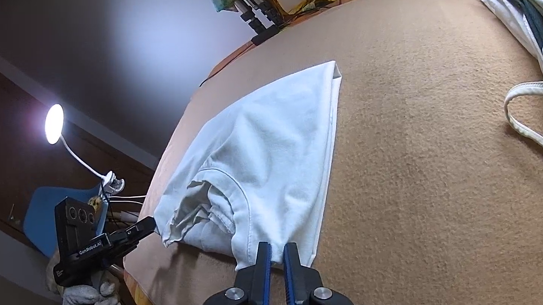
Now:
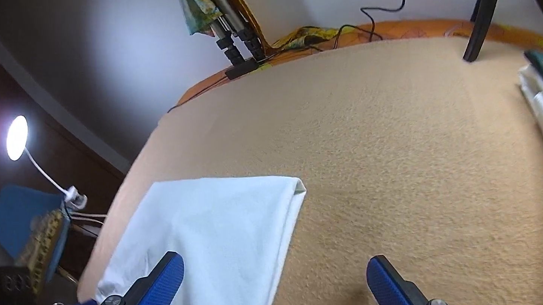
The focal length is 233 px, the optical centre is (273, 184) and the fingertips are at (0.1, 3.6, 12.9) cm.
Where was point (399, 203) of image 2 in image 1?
[406, 66]
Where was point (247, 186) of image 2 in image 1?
[298, 74]
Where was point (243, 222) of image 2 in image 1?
[303, 88]
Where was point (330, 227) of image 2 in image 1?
[364, 89]
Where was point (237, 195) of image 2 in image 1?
[292, 80]
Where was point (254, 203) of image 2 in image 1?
[307, 78]
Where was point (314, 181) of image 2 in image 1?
[345, 72]
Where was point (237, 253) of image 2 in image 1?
[302, 105]
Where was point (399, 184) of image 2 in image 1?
[403, 58]
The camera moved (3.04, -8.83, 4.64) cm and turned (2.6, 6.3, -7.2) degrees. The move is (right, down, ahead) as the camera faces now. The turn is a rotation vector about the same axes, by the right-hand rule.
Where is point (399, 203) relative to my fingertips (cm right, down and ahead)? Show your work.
Match in image 1: (406, 66)
Lens distortion: too large to triangulate
Depth by eye ≈ 12.1 cm
Right of the camera ≈ 7.4 cm
Down from the camera ≈ 1.1 cm
From the fingertips = (right, down, depth) − fingertips = (7.4, 1.1, 12.1) − (0.1, 3.6, 12.9) = (7.3, -2.5, -0.8) cm
If I closed now, would that point be between the fingertips? no
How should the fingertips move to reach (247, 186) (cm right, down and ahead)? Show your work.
Match in image 1: (298, 74)
Lens distortion: too large to triangulate
Depth by eye ≈ 17.5 cm
Right of the camera = (x − centre x) × depth / focal length = (247 − 273) × 17.5 / 233 = -2.0 cm
Down from the camera = (y − centre y) × depth / focal length = (186 − 184) × 17.5 / 233 = 0.2 cm
From the fingertips = (right, down, depth) − fingertips = (-2.0, 0.2, 17.5) − (0.1, 3.6, 12.9) = (-2.1, -3.4, 4.6) cm
If I closed now, would that point be between the fingertips? no
